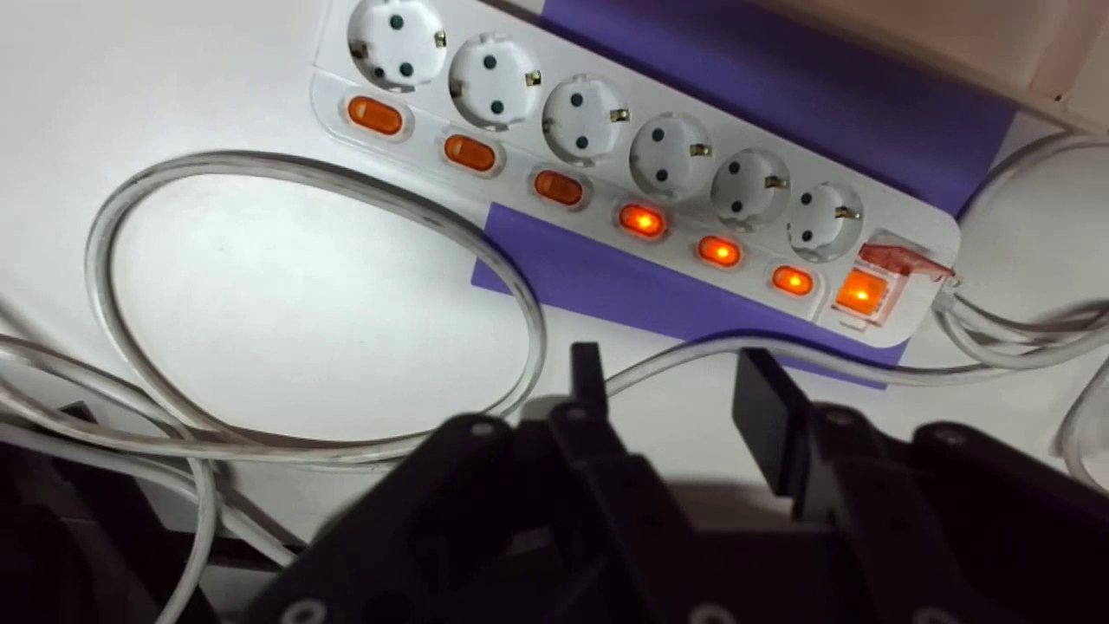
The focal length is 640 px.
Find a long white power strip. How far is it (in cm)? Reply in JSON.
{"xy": [529, 124], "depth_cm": 27.3}
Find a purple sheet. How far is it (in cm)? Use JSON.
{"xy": [891, 120], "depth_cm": 33.6}
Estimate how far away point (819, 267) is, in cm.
31.2
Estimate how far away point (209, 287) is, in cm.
31.6
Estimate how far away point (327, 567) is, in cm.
8.4
